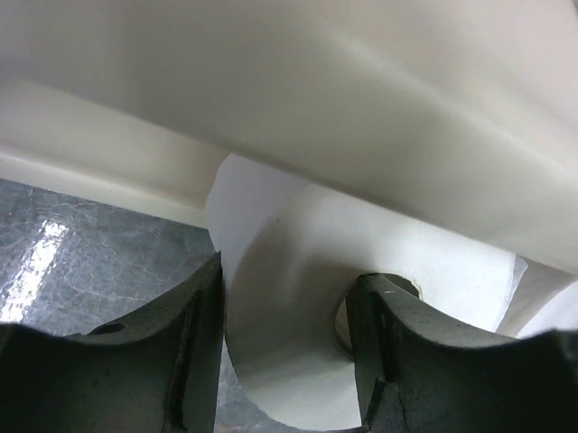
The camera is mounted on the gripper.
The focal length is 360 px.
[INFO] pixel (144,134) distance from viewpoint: 220 mm
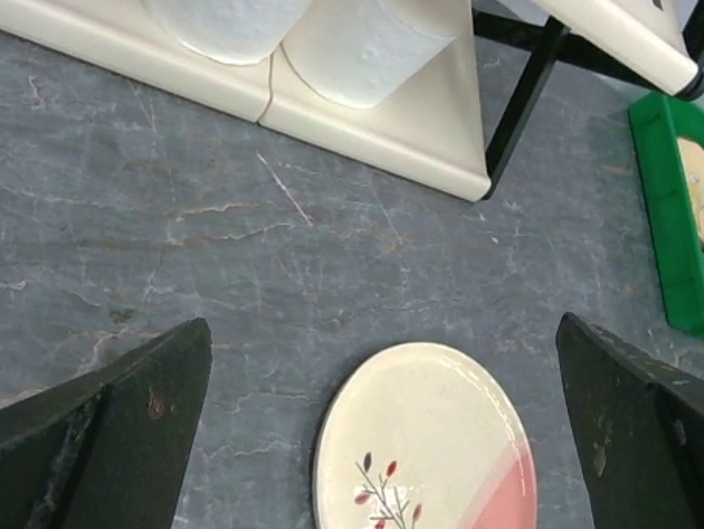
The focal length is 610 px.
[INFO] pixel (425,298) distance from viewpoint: 512 mm
